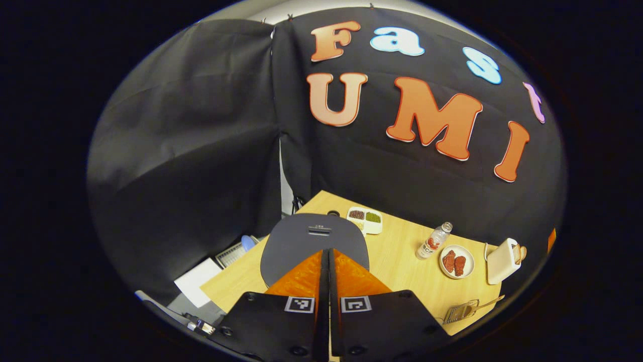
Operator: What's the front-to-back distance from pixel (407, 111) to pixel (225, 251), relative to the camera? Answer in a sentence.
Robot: The depth of pixel (225, 251) minus the depth of pixel (407, 111) comes out to 350mm.
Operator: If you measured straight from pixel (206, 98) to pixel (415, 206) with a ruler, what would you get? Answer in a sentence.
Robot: As the crow flies, pixel (206, 98) to pixel (415, 206) is 1130mm.
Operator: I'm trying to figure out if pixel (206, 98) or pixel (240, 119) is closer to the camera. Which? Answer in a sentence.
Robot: Between pixel (206, 98) and pixel (240, 119), the lens is nearest to pixel (206, 98).
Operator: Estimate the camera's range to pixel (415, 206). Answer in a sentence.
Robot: The distance from the camera to pixel (415, 206) is 673mm.
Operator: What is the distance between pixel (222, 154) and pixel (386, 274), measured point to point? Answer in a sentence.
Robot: distance from pixel (222, 154) to pixel (386, 274) is roughly 882mm
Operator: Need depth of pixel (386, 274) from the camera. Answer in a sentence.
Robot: Pixel (386, 274) sits 404mm from the camera.
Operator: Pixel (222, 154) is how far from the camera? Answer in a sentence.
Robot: From where the picture was taken, pixel (222, 154) is about 660mm away.
